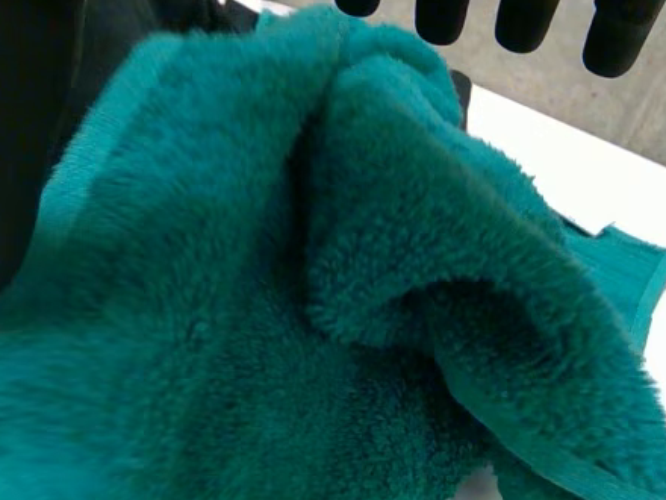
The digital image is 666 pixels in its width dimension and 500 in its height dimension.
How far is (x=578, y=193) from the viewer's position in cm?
45.6

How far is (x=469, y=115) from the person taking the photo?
587 mm

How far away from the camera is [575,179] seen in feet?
1.588

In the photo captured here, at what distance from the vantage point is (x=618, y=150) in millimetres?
596

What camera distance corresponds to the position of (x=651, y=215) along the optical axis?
447mm

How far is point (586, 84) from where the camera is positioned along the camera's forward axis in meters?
0.630

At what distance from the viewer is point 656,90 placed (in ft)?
1.928

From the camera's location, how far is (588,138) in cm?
61.1

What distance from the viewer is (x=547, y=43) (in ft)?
2.125
